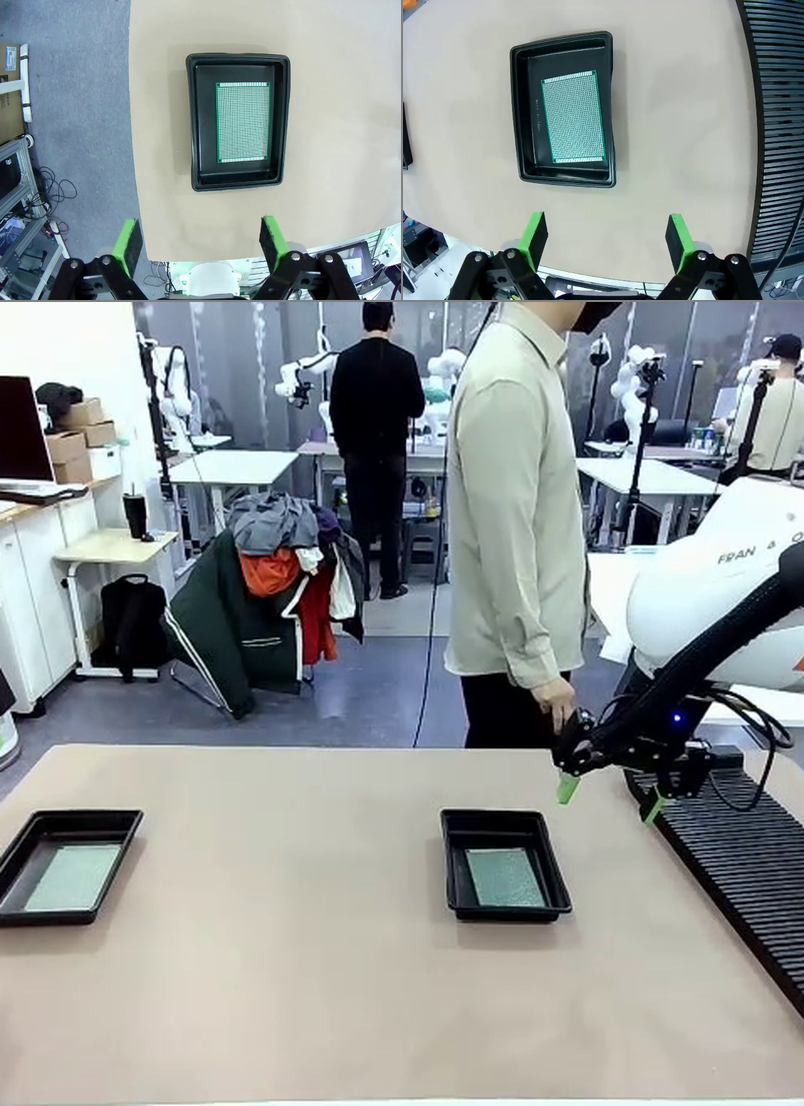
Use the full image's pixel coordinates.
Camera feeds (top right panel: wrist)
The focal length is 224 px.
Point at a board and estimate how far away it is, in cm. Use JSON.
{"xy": [573, 116], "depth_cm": 29.6}
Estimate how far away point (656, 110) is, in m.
0.268
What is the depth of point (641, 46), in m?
0.251
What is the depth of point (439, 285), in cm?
48.3
